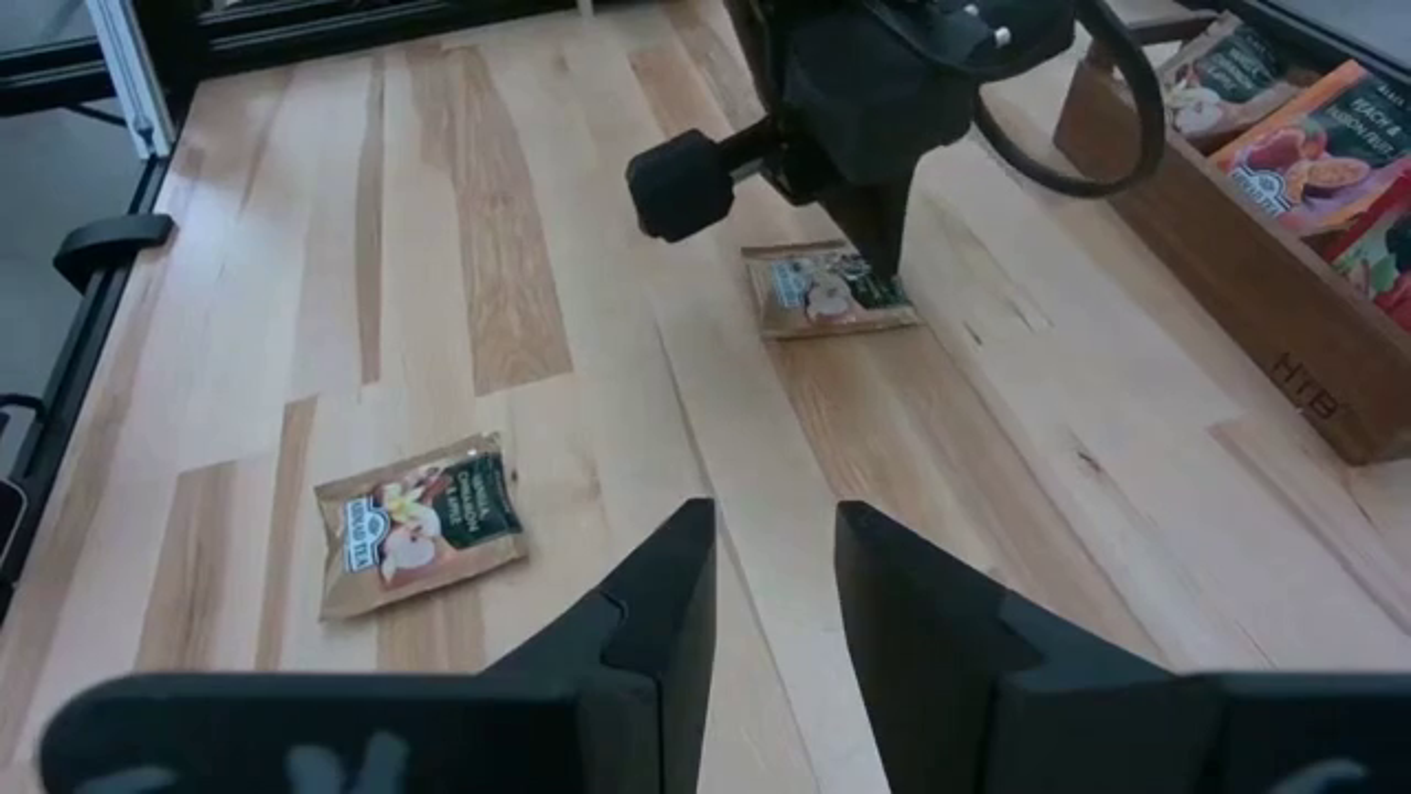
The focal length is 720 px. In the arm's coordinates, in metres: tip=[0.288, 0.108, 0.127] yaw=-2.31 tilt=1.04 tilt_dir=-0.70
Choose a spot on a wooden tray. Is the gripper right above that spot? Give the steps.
Wooden tray: at (1330, 349)
Spot straight below the gripper: (768, 754)
Offset right in the picture ≈ 0.224 m
Offset up in the picture ≈ 0.135 m
Picture right, in the arm's axes = (cos(yaw), sin(yaw)) = (cos(-2.31), sin(-2.31)) = (-0.674, -0.739)
Picture up, in the arm's axes = (-sin(yaw), cos(yaw)) = (0.739, -0.674)
Move = offset right × picture right + offset up × picture up = 0.224 × (-0.674, -0.739) + 0.135 × (0.739, -0.674) = (-0.051, -0.257) m
Target = tip + move = (0.288, 0.108) + (-0.051, -0.257) = (0.237, -0.149) m
Length of the move = √((-0.051)² + (-0.257)²) = 0.262 m
Lined up (within 0.02 m)? 0.262 ≥ 0.02, so no
